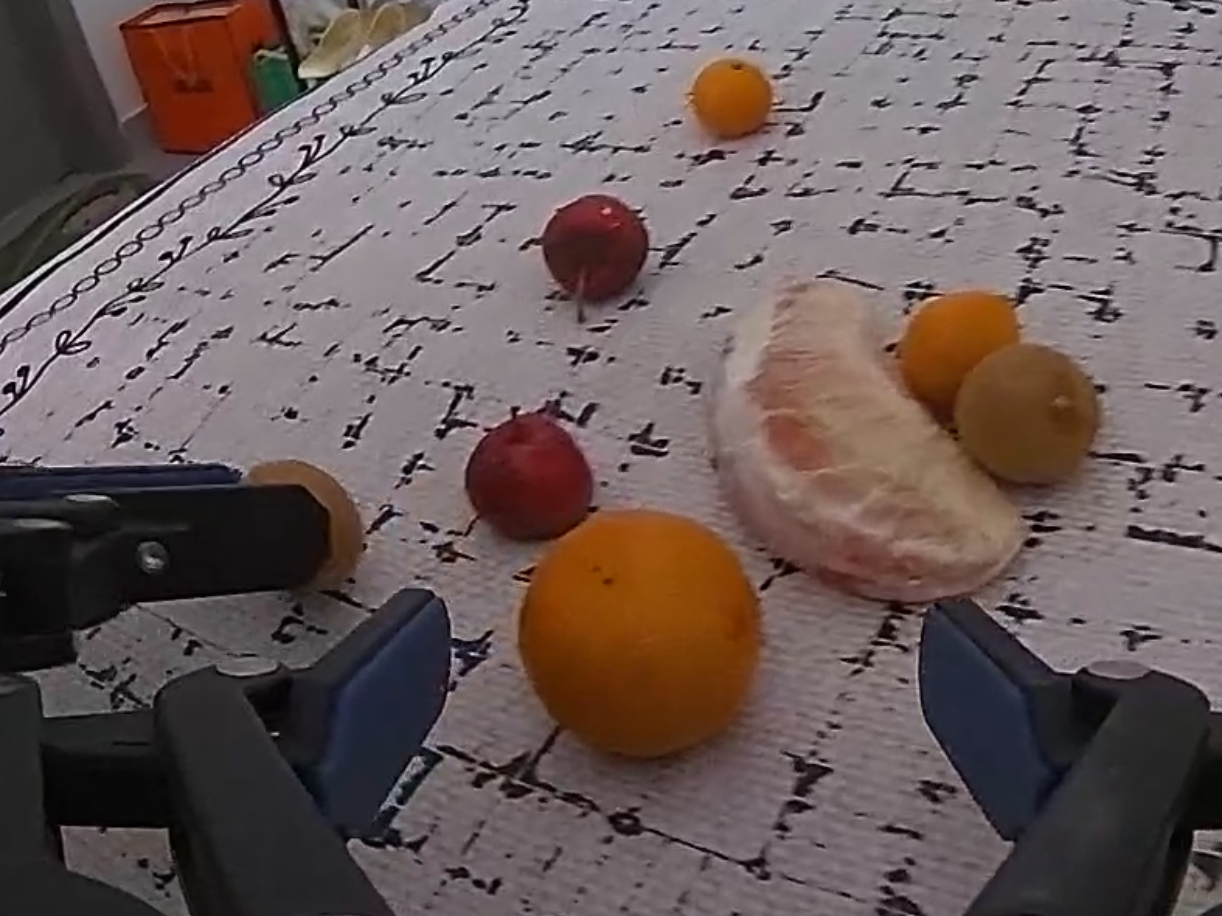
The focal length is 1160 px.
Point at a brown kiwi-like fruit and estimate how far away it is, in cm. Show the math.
Location: (1022, 413)
Edge pixels: (964, 379), (1089, 448)
Size in pixels = √((1089 - 964)² + (448 - 379)²) = 143 px
Physical size ≈ 2.7 cm
Distance from the camera = focal length × physical size / size in pixels = 1160 × 2.7 / 143 = 21.9 cm
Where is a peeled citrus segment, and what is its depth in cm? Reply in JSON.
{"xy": [833, 463], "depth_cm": 20.3}
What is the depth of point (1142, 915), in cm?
5.9
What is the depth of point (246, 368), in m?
0.289
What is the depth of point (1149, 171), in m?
0.291
